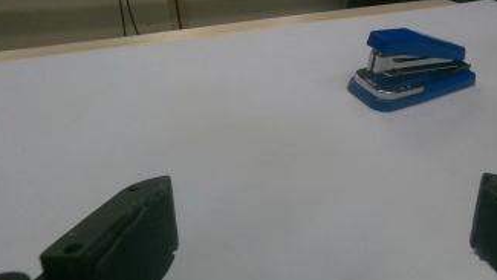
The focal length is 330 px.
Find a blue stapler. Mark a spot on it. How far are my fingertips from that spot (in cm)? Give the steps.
Where the fingertips would meet: pixel (319, 190), depth ≈ 11.4 cm
Blue stapler: pixel (418, 69), depth ≈ 30.5 cm
Ahead = object depth - fingertip depth = 30.5 - 11.4 = 19.1 cm
Right of the fingertips ≈ 10.8 cm
Down from the fingertips ≈ -9.9 cm
Distance = √(ahead² + right² + down²) = √(19.1² + 10.8² + (-9.9)²) = 24.1 cm
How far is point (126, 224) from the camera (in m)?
0.07
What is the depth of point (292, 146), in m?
0.25
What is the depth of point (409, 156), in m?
0.25
